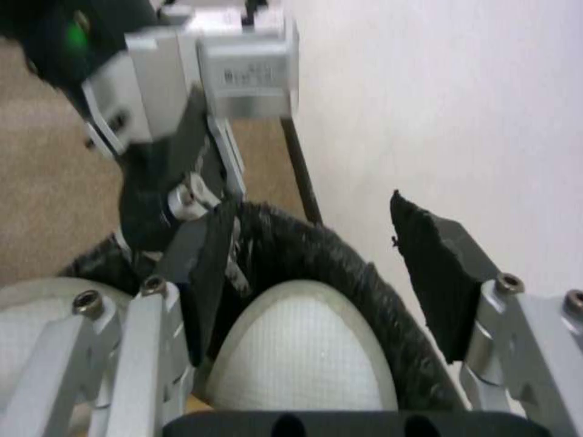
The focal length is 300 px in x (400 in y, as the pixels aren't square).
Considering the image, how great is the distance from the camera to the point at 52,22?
112 millimetres

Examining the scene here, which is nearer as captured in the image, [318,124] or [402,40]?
[402,40]

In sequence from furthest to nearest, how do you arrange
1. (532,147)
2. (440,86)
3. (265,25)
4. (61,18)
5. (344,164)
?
(344,164)
(440,86)
(532,147)
(265,25)
(61,18)

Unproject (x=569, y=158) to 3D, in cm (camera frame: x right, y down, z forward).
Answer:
(21.8, -3.6, 22.9)

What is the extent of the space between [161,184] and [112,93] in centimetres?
3.5

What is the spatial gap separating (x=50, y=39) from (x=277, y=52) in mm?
92

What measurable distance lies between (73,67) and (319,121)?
21.57 inches

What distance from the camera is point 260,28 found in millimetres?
142

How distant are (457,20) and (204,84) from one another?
0.952 feet

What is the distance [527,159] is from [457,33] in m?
0.12

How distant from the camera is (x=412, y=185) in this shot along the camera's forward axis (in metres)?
0.39

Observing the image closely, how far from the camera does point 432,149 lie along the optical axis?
1.164 feet

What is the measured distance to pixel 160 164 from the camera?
0.443ft

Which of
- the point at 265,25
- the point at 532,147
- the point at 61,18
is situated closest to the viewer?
the point at 61,18

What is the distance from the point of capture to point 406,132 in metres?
0.39

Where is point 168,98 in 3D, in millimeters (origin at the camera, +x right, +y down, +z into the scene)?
(-59, -44, 142)

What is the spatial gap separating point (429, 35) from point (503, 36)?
0.09 meters

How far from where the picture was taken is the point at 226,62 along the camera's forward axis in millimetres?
144

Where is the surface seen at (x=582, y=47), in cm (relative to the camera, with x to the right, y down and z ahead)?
(21.4, -9.6, 21.7)

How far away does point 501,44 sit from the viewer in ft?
0.88

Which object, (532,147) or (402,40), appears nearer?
(532,147)

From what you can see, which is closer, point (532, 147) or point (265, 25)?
point (265, 25)

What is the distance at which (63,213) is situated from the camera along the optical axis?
1.959ft
